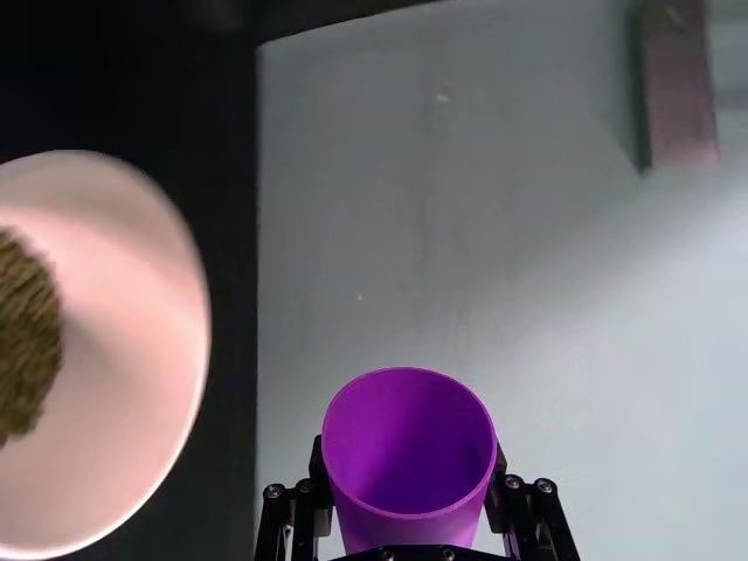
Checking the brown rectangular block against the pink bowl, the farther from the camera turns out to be the brown rectangular block.
